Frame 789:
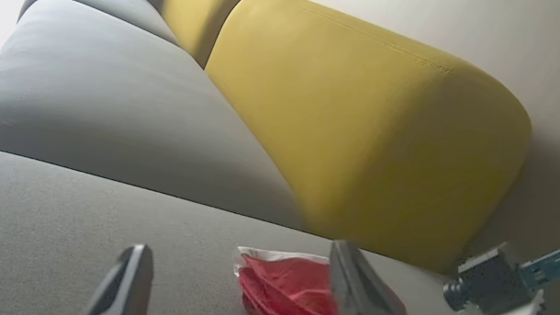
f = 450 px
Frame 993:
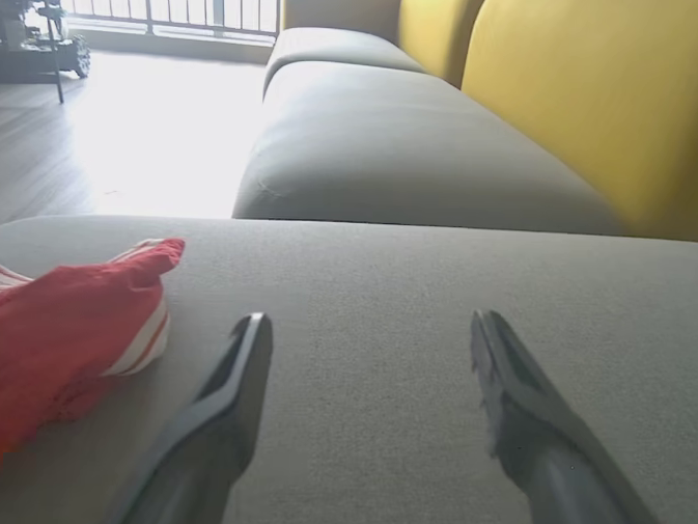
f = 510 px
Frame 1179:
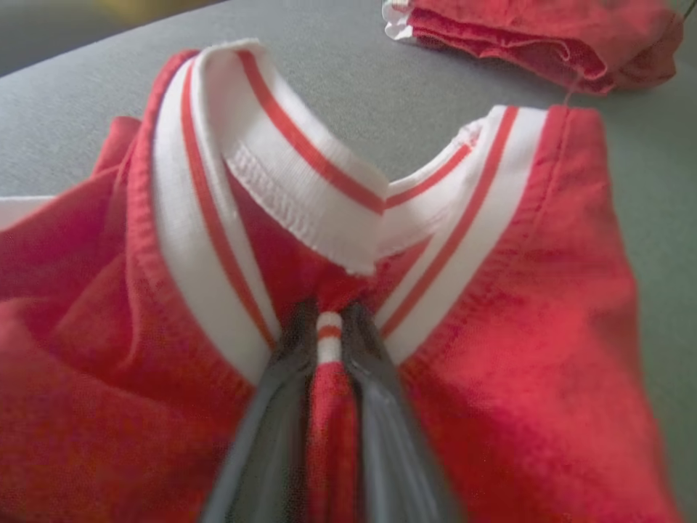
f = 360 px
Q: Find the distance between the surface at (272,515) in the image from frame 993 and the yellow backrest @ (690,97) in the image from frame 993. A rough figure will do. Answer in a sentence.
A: Going straight from the surface at (272,515) in the image from frame 993 to the yellow backrest @ (690,97) in the image from frame 993 covers 77 centimeters.
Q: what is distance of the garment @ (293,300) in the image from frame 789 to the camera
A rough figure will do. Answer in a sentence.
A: By my estimate, the garment @ (293,300) in the image from frame 789 is 35 centimeters from the camera.
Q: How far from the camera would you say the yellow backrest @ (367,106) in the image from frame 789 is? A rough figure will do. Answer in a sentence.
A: The yellow backrest @ (367,106) in the image from frame 789 has a depth from the camera of 86 centimeters.
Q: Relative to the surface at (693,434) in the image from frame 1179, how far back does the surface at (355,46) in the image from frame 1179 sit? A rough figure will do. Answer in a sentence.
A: The distance from the camera to the surface at (355,46) in the image from frame 1179 exceeds that to the surface at (693,434) in the image from frame 1179 by 10 centimeters.
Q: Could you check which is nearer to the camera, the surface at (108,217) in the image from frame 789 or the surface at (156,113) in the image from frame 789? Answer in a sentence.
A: For the surface at (108,217) in the image from frame 789 versus the surface at (156,113) in the image from frame 789, closer to the camera is the surface at (108,217) in the image from frame 789.
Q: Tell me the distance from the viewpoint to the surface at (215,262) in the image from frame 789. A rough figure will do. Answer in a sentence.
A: The depth at the surface at (215,262) in the image from frame 789 is 41 centimeters.
